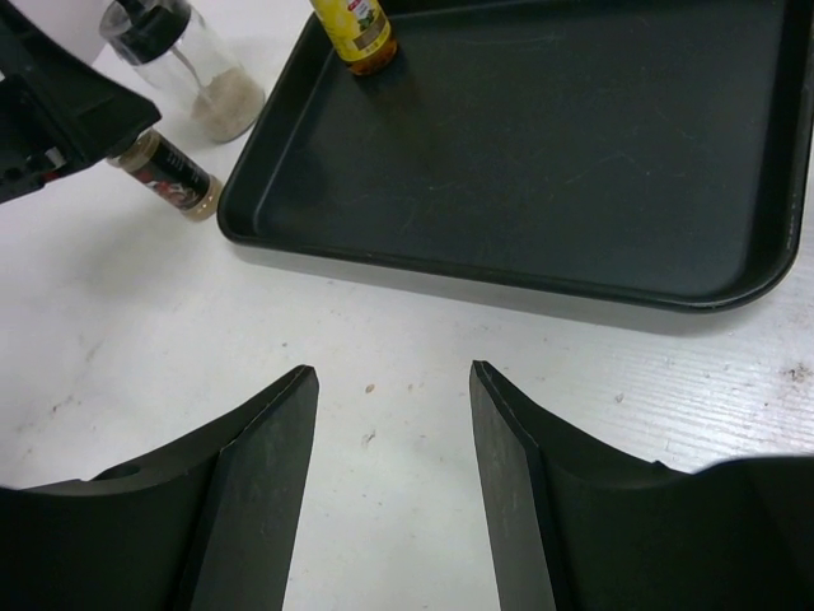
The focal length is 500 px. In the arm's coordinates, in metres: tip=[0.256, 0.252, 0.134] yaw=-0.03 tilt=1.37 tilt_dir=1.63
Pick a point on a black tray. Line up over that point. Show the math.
Black tray: at (594, 149)
Spot straight below the gripper: (493, 448)
Offset right in the image: about 0.076 m
Offset up in the image: about 0.158 m
Image right, in the arm's axes = (cos(yaw), sin(yaw)) = (cos(-0.03), sin(-0.03)) = (1.000, -0.030)
Image up, in the arm's axes = (-sin(yaw), cos(yaw)) = (0.030, 1.000)
Move = offset right * image right + offset up * image up = 0.076 * (1.000, -0.030) + 0.158 * (0.030, 1.000) = (0.081, 0.156) m
Goal = tip + move = (0.256, 0.252) + (0.081, 0.156) = (0.337, 0.408) m
Distance to move = sqrt(0.081^2 + 0.156^2) = 0.176 m
Already lined up (within 0.02 m)? 0.176 >= 0.02, so no
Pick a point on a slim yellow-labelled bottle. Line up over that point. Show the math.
Slim yellow-labelled bottle: at (358, 26)
Spot straight below the gripper: (493, 448)
Offset right in the image: about -0.056 m
Offset up in the image: about 0.285 m
Image right, in the arm's axes = (cos(yaw), sin(yaw)) = (cos(-0.03), sin(-0.03)) = (1.000, -0.030)
Image up, in the arm's axes = (-sin(yaw), cos(yaw)) = (0.030, 1.000)
Move = offset right * image right + offset up * image up = -0.056 * (1.000, -0.030) + 0.285 * (0.030, 1.000) = (-0.047, 0.287) m
Goal = tip + move = (0.256, 0.252) + (-0.047, 0.287) = (0.209, 0.539) m
Distance to move = sqrt((-0.047)^2 + 0.287^2) = 0.291 m
Already lined up (within 0.02 m)? 0.291 >= 0.02, so no
